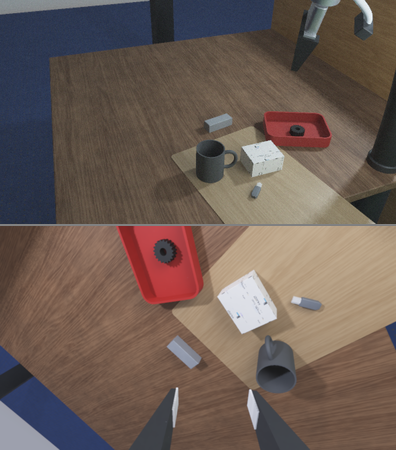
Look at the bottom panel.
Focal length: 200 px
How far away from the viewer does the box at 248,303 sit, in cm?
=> 38.3 cm
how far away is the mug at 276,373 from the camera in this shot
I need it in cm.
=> 46.9 cm
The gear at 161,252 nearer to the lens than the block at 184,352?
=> yes
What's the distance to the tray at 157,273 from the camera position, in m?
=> 0.462 m
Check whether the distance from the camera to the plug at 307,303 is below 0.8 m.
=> yes
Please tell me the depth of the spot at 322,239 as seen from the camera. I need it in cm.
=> 34.1 cm
